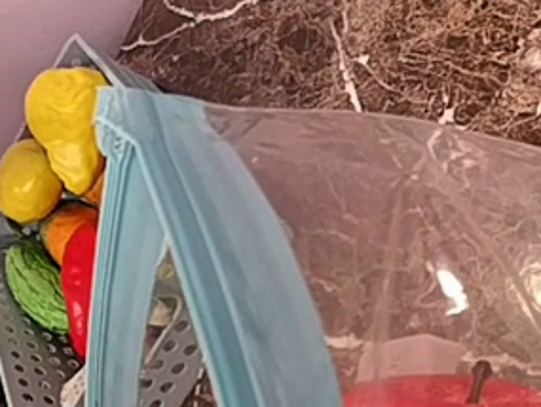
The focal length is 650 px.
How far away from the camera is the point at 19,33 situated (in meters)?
0.621

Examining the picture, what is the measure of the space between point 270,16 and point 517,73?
217 millimetres

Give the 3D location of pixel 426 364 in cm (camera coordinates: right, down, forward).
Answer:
(6.8, 6.9, 27.0)

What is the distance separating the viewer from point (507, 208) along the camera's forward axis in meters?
0.274

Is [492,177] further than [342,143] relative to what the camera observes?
No

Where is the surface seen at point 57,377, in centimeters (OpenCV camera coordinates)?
(-15.2, 12.1, 43.4)

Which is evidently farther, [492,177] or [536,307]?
[492,177]

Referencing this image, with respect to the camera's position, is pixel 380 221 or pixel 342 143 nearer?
pixel 380 221

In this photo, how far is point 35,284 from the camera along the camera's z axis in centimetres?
46.7

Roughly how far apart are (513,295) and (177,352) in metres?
0.189

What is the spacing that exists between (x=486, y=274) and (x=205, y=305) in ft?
0.698

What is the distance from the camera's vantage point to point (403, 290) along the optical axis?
0.971 ft

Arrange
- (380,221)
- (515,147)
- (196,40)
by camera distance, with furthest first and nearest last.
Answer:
(196,40) → (380,221) → (515,147)

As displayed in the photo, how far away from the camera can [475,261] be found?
0.276 metres

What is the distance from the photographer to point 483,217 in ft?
0.923

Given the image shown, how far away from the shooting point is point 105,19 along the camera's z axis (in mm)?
672

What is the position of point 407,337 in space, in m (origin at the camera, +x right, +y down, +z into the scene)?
(0.062, 0.060, 0.284)

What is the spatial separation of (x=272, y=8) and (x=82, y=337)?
0.266 metres

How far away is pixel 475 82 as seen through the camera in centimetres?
31.3

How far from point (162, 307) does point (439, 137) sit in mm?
170

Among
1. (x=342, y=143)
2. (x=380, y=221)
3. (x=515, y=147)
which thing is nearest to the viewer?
(x=515, y=147)

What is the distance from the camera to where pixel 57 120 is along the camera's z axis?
1.379ft

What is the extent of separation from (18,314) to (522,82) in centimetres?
39.5
